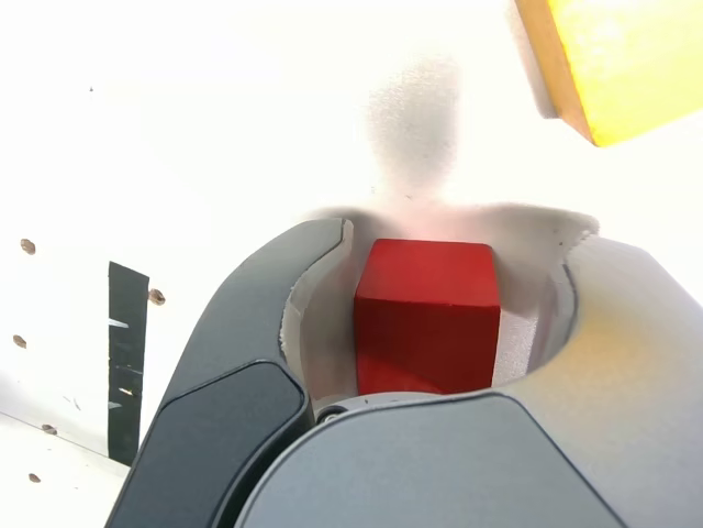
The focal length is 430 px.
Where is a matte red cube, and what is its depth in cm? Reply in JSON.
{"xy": [425, 319], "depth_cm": 11.6}
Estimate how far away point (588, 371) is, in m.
0.063
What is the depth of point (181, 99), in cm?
14.8
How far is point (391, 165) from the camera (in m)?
0.143
